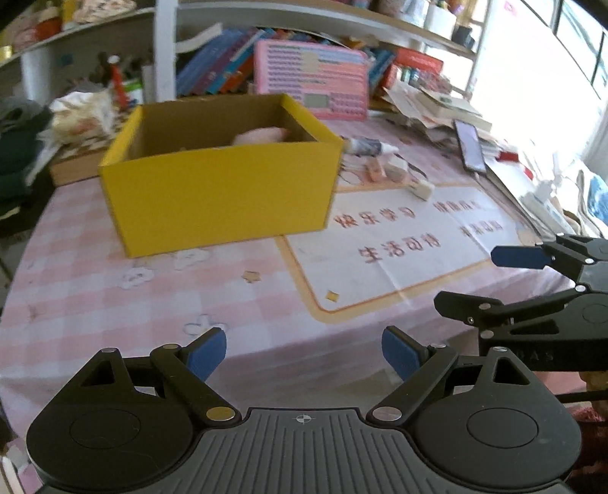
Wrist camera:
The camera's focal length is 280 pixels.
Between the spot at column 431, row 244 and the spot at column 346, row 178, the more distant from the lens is the spot at column 346, row 178.
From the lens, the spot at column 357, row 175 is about 47.4 centimetres away.
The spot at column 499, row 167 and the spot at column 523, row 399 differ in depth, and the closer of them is the spot at column 523, row 399.
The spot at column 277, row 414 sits 6.0 centimetres from the camera.
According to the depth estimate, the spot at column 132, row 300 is 24.5 centimetres from the camera.
